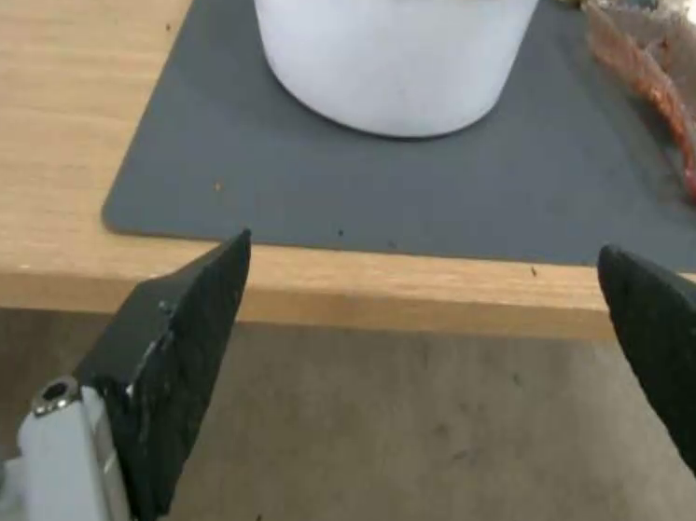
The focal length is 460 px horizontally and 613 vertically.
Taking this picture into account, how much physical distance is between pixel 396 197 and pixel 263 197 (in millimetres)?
78

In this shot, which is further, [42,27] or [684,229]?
[42,27]

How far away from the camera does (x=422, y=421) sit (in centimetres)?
103.4

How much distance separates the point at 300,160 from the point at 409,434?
82.5 cm

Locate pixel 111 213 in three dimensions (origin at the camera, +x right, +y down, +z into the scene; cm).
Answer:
(-12.4, -1.9, 24.9)

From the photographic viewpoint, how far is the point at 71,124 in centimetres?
29.1

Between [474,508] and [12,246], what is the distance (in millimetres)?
916

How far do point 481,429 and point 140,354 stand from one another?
41.30 inches

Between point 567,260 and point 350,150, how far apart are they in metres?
0.14

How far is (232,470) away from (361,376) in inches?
12.69

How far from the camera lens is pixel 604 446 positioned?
1.03 m

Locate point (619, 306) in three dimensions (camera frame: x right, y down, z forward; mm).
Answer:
(67, 9, 107)

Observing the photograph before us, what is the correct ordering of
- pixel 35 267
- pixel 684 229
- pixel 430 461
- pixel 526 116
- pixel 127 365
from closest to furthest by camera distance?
pixel 127 365, pixel 35 267, pixel 684 229, pixel 526 116, pixel 430 461

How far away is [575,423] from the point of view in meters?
1.06

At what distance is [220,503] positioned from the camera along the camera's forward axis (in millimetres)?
923

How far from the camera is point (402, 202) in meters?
0.27

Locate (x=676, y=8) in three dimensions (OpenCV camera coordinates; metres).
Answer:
(0.350, -0.201, 0.448)

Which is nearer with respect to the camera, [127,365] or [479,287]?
[127,365]

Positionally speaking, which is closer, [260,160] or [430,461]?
[260,160]

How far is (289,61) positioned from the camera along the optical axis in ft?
0.97

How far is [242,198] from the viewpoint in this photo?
0.864 ft

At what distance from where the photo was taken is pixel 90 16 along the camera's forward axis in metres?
0.36

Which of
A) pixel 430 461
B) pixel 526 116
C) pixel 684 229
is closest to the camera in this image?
pixel 684 229
